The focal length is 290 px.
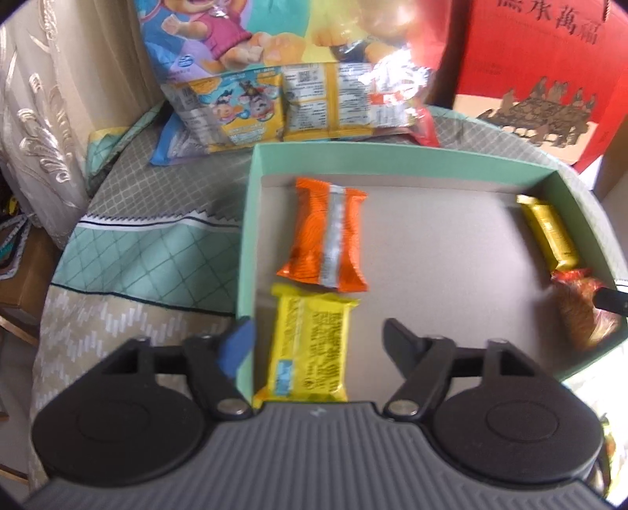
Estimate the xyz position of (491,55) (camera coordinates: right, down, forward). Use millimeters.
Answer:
(241, -270, 278)

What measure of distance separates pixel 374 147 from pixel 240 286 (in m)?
0.178

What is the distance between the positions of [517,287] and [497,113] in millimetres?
298

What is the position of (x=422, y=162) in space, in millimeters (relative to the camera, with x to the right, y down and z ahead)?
(110, -92, 276)

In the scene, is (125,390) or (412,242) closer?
(125,390)

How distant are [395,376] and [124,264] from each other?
260 mm

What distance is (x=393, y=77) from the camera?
276 mm

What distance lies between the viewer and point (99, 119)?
330 mm

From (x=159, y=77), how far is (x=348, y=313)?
1.023ft

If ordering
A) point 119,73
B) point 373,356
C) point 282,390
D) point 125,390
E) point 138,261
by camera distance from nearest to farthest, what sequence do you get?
point 125,390 → point 282,390 → point 373,356 → point 138,261 → point 119,73

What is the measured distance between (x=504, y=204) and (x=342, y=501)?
0.364m

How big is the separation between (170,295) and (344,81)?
10.67 inches

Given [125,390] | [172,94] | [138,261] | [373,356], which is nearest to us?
[125,390]

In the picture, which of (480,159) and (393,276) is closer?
(393,276)

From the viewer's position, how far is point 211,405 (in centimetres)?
6.0

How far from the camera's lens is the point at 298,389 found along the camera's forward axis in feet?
0.574

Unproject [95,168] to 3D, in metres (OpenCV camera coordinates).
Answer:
(-0.350, -0.133, 0.354)

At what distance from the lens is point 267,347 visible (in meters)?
0.204

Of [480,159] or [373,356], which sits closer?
[373,356]

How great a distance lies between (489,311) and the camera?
0.756 feet

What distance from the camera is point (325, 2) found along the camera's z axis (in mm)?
220

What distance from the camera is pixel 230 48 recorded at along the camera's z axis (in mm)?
234

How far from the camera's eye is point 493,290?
24.1 cm
